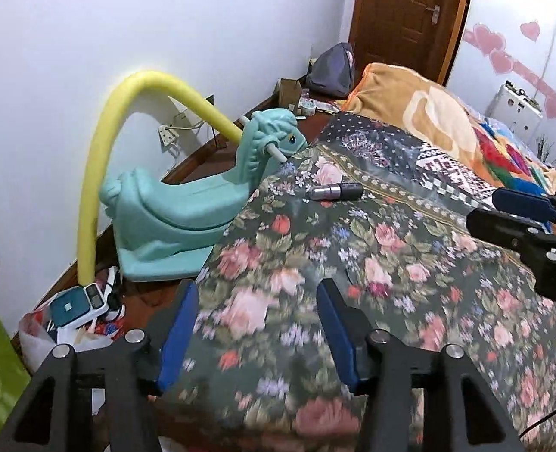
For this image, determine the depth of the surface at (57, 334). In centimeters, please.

46.6cm.

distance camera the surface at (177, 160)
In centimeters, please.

97.4cm.

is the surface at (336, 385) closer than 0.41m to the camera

Yes.

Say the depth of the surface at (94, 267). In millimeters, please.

692mm.

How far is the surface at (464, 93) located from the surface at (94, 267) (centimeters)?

241.7cm.

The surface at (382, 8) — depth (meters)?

1.713m.

